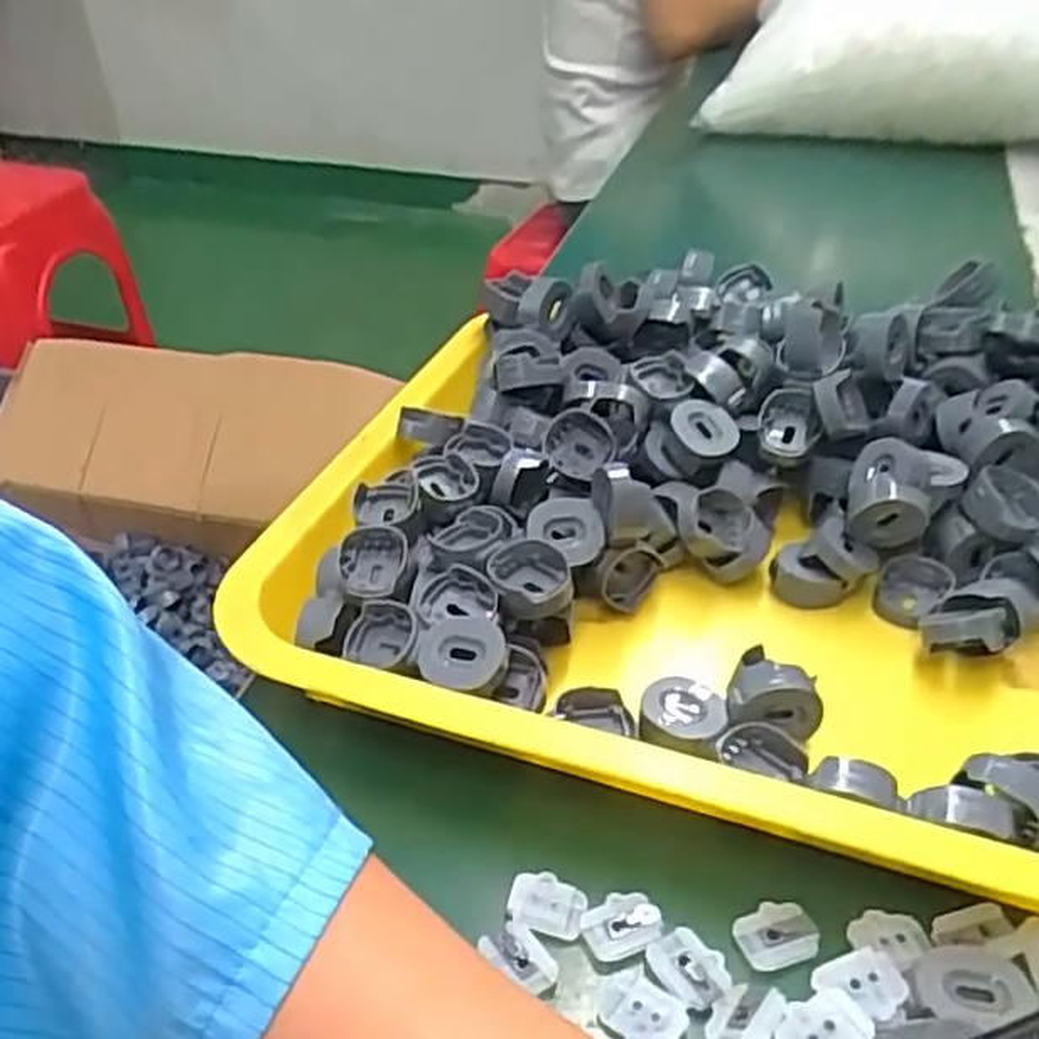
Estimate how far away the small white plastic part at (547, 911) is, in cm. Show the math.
Endpoints: (510, 889), (582, 918)
Real span ~ 2.2 cm
Span in pixels = sqrt((582 - 510)**2 + (918 - 889)**2) = 78 px
Focal length ~ 980 px
Depth = focal length * real span / span in pixels = 980 * 2.2 / 78 = 27.6 cm
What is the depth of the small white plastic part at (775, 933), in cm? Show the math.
Endpoints: (732, 936), (820, 936)
Real span ~ 2.4 cm
Span in pixels = 820 - 732 = 88 px
Depth = focal length * real span / span in pixels = 980 * 2.4 / 88 = 26.7 cm
